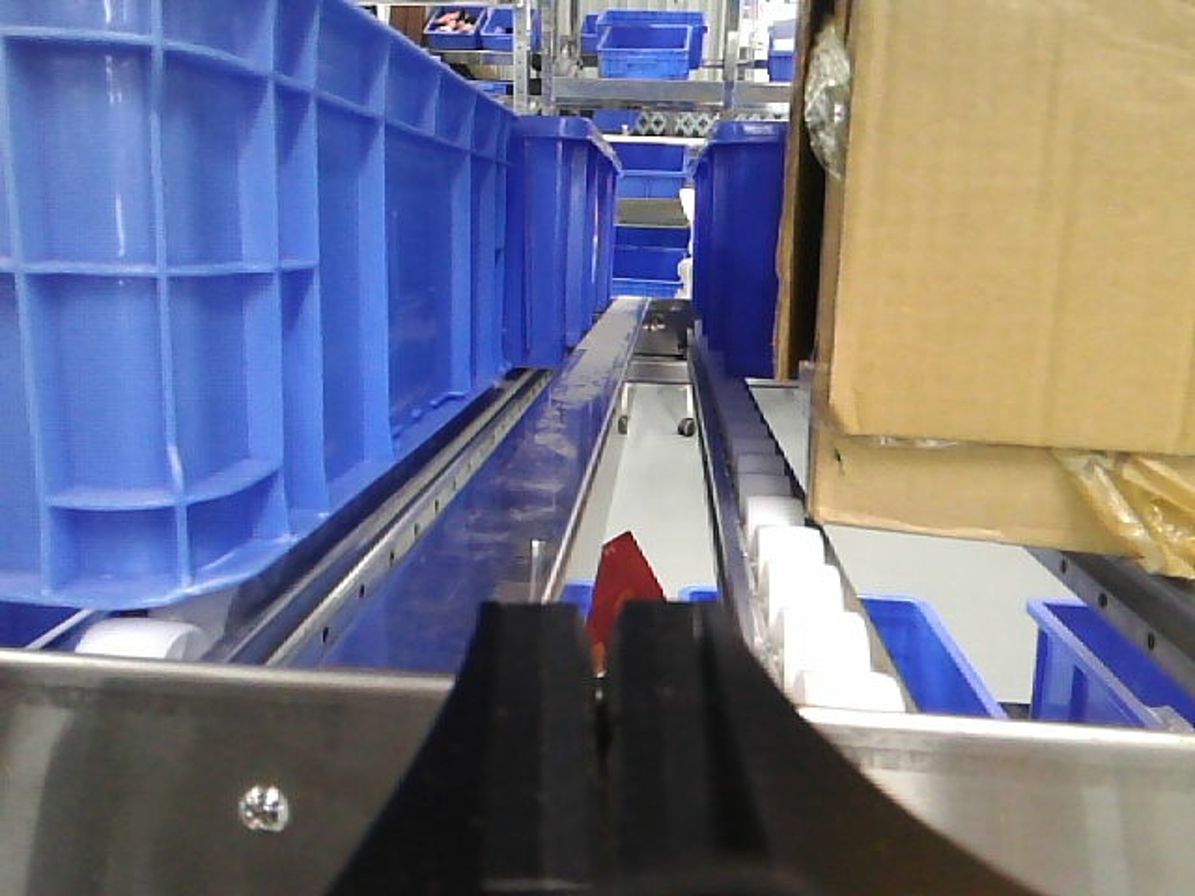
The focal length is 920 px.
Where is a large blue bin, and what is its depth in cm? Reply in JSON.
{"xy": [740, 163], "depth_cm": 61.0}
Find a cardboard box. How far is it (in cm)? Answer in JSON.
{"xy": [1005, 316], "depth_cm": 29.2}
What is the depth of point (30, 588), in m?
0.22
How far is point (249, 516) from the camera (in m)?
0.25
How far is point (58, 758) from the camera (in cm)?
18.8
